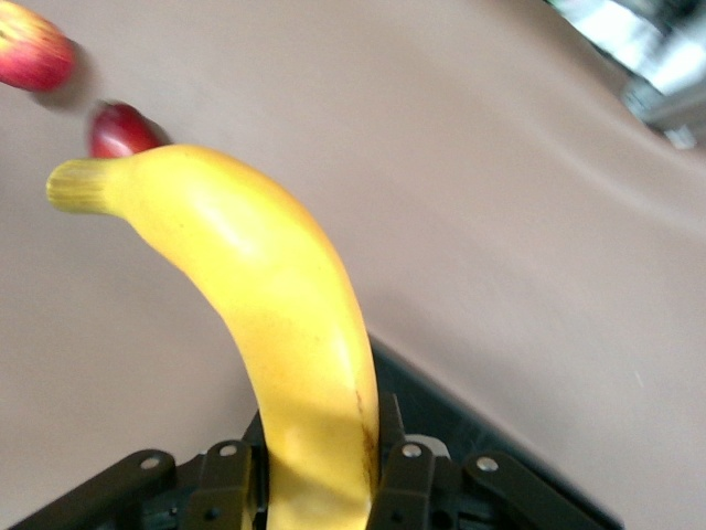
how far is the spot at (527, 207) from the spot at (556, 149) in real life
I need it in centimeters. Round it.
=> approximately 7 cm
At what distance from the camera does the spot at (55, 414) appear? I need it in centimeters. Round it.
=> approximately 46 cm
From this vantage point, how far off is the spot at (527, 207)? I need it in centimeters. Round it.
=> approximately 46 cm
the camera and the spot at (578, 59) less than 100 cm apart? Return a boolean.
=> true
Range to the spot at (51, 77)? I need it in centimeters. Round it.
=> approximately 41 cm
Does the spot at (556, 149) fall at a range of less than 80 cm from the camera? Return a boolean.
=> true
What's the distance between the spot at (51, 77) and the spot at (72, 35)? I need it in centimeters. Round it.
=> approximately 6 cm
